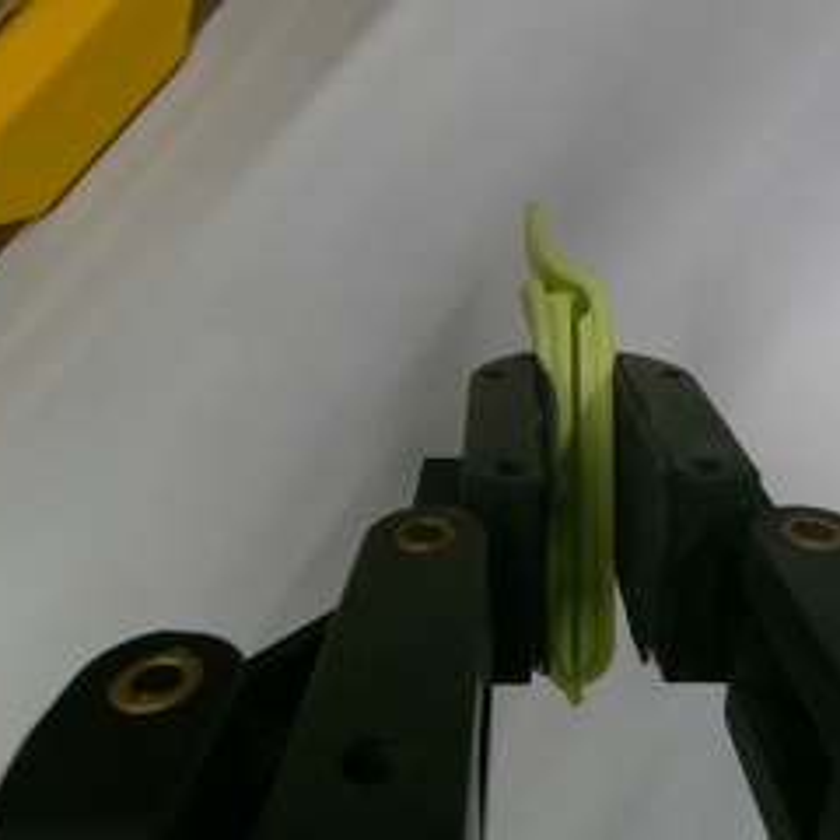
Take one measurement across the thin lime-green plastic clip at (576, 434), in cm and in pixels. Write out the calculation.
True size ≈ 5.4 cm
Edges: (564, 265), (594, 677)
Size in pixels = √((594 − 564)² + (677 − 265)²) = 413 px
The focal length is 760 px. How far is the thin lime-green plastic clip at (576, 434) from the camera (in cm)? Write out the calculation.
Depth = focal length × true size / size in pixels = 760 × 5.4 / 413 = 9.9 cm
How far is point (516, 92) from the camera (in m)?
0.17
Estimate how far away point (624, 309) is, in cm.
15.5
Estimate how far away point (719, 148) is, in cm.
16.1
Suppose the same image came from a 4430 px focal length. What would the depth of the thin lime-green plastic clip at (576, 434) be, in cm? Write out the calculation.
Depth = focal length × true size / size in pixels = 4430 × 5.4 / 413 = 57.9 cm
